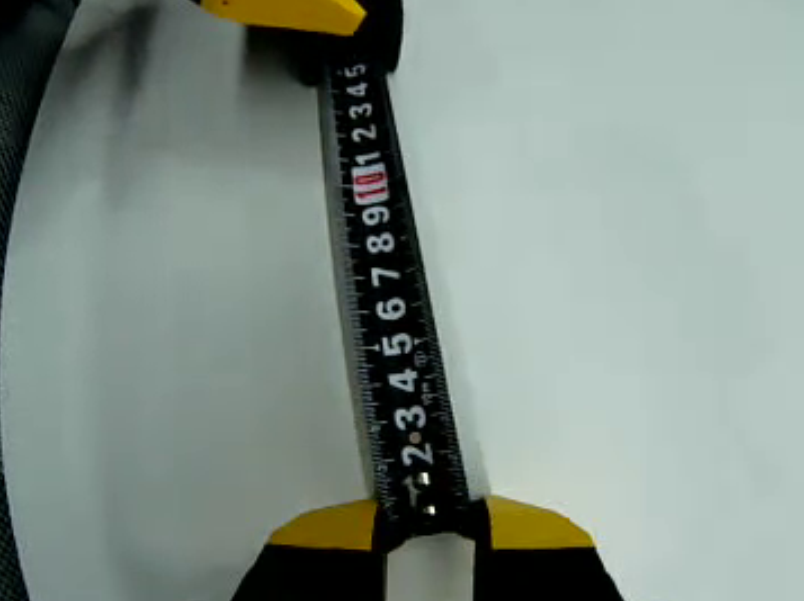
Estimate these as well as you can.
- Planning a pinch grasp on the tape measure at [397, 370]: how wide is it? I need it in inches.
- Approx. 0.9 inches.
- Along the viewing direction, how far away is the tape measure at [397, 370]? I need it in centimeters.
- Approx. 11.7 centimeters.
